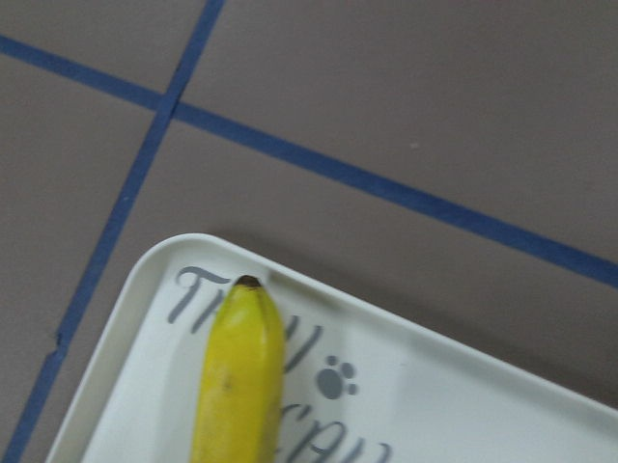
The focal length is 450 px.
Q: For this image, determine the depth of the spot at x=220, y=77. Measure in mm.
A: 233 millimeters.
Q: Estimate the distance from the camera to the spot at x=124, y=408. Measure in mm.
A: 221 millimeters.
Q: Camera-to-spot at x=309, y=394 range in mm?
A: 207 millimeters.
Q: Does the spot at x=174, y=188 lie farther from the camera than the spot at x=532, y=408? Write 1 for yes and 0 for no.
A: 1
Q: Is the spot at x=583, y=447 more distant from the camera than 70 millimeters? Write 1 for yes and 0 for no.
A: 1
